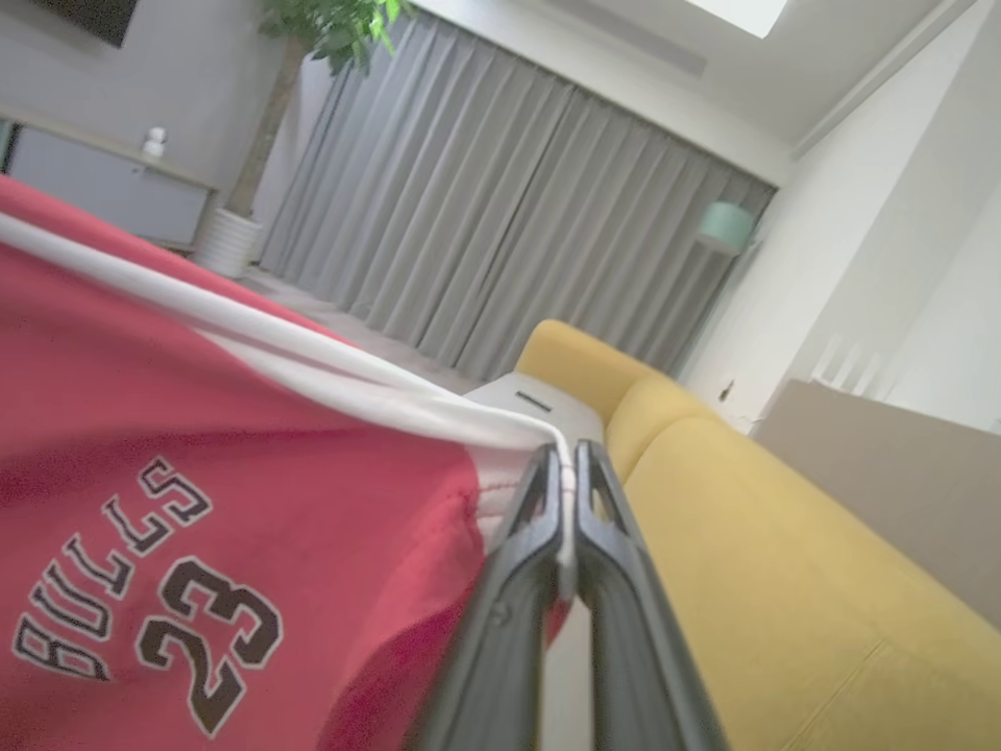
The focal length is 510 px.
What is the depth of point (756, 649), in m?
0.485
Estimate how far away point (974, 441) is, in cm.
78.4
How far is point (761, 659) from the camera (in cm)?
47.1
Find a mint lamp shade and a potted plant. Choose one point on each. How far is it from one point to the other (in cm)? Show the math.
Mint lamp shade: at (727, 222), depth ~ 286.0 cm
Potted plant: at (328, 29), depth ~ 266.7 cm
Offset in the image plane ~ 237.1 cm
Depth offset = 286.0 - 266.7 = 19.3 cm
Straight-line distance = sqrt(offset in the image plane**2 + depth offset**2) = sqrt(237.1**2 + 19.3**2) = 237.9 cm
